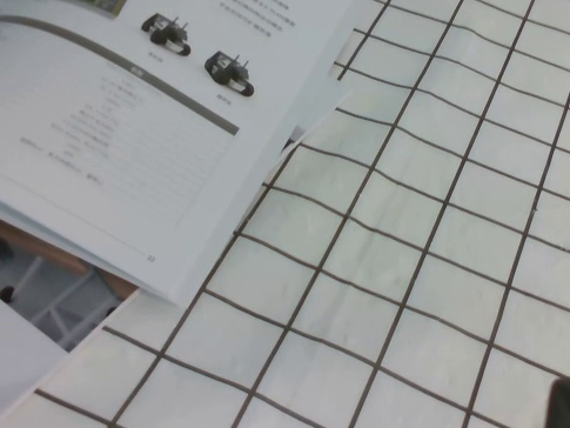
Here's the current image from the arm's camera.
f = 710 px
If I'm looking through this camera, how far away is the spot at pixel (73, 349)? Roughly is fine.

333 mm

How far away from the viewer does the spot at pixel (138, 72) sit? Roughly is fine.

406 mm

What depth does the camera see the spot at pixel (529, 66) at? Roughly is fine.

493 mm

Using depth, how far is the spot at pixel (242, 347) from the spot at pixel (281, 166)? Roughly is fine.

118 mm

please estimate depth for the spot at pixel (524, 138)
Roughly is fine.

450 mm

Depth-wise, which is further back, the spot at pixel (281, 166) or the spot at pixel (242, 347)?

the spot at pixel (281, 166)

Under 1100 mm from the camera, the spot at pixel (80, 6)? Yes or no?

yes

